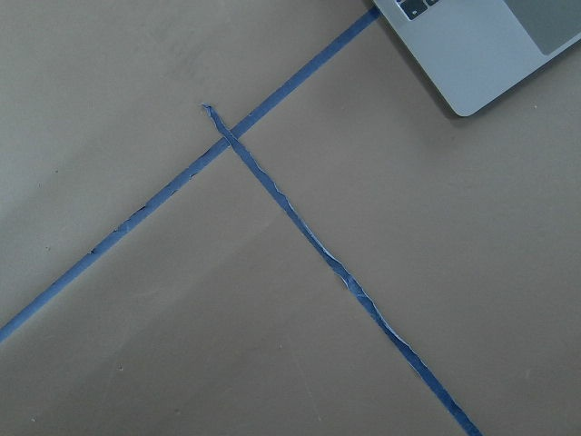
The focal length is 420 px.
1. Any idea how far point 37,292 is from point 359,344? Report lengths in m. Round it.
0.30
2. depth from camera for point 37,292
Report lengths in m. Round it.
0.39
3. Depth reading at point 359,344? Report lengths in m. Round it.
0.37
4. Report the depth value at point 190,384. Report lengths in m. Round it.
0.38
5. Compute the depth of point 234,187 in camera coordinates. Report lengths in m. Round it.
0.38
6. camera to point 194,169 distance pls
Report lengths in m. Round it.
0.38
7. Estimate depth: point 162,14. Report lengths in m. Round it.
0.38
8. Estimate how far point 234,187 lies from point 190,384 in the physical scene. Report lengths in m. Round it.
0.18
